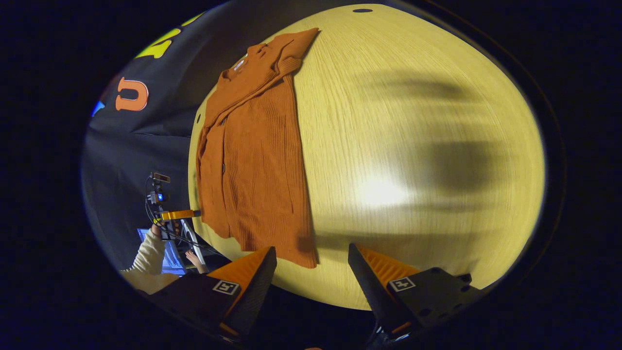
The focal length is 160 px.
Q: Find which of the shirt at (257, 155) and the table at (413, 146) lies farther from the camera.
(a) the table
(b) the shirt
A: b
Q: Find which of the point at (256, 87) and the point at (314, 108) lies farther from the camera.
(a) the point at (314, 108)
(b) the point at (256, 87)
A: b
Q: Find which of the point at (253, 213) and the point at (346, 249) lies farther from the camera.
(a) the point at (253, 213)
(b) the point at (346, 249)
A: a
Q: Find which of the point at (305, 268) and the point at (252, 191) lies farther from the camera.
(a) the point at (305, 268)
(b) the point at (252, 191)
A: b
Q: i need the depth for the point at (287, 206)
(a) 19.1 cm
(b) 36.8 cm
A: a
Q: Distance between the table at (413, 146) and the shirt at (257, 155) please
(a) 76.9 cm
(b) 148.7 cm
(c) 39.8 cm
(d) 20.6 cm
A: d
